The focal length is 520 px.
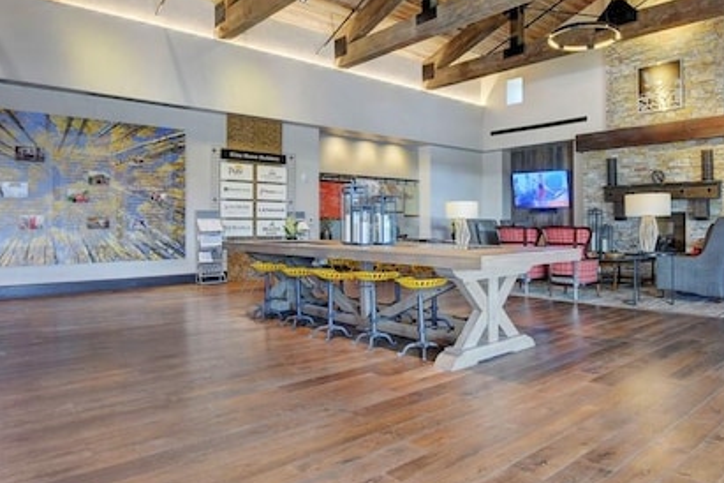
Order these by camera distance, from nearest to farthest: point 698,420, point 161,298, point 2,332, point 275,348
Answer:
1. point 698,420
2. point 275,348
3. point 2,332
4. point 161,298

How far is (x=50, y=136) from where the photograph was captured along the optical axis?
7.71 meters

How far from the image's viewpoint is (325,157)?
1092 cm

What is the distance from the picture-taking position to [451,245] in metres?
4.42

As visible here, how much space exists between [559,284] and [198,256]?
18.7 ft

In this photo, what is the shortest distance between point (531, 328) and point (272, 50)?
688 centimetres

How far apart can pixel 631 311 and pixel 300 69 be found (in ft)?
22.6

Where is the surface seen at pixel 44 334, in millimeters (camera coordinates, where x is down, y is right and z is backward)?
(801, -2709, -4983)

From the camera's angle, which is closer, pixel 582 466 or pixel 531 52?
pixel 582 466

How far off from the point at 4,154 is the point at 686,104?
10372mm

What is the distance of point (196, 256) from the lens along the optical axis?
8.86 metres

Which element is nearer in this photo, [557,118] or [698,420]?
[698,420]

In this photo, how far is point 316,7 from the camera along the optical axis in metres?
8.96

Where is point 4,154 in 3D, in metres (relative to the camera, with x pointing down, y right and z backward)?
(-1.14, -4.54, -7.45)

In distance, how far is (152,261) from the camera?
335 inches

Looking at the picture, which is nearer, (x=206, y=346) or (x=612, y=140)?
(x=206, y=346)

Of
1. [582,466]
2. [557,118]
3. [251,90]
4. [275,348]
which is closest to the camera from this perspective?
[582,466]

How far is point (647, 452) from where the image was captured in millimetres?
1990

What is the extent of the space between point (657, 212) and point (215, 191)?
673 centimetres

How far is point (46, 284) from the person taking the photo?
7.73m

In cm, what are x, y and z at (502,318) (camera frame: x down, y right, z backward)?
(57, 107, -377)

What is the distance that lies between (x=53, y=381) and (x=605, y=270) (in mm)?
8012

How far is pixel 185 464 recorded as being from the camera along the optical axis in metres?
2.18
